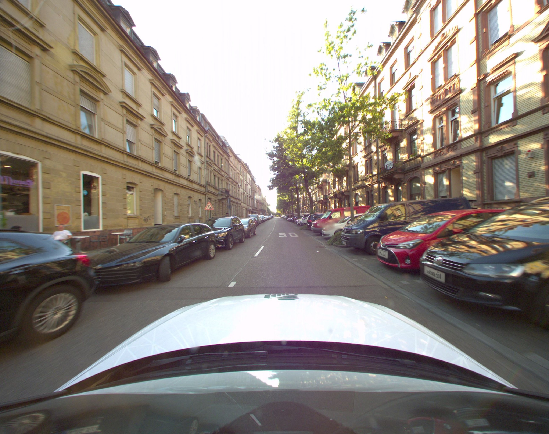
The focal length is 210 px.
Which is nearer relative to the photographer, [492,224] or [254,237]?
[492,224]

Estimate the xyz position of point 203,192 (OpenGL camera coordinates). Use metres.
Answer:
(-9.08, 2.70, -24.74)

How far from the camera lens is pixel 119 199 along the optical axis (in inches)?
469

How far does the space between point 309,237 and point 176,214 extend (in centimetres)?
1244

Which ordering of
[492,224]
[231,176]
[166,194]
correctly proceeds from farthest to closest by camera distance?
[231,176]
[166,194]
[492,224]

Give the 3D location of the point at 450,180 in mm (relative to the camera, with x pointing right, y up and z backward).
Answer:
(10754, 2203, -12825)

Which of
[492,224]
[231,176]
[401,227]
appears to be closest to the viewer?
[492,224]

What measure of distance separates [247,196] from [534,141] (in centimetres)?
5606

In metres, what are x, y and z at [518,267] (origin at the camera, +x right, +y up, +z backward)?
(3.11, -0.66, -2.66)

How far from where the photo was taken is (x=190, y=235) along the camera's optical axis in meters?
6.79

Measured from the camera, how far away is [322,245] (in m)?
11.0

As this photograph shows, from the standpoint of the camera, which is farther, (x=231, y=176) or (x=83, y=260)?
(x=231, y=176)

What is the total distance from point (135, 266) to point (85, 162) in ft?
29.3

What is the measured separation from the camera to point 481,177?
10822 millimetres

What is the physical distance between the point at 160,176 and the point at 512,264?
60.3 ft

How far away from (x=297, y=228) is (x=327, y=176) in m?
22.8

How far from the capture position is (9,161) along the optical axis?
330 inches

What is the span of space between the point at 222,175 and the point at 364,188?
71.6 ft

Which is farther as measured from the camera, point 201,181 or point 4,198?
point 201,181

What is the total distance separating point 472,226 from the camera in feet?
13.6

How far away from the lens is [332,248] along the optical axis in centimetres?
951

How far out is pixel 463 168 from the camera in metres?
11.8

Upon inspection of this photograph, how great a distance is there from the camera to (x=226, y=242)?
9.56 meters
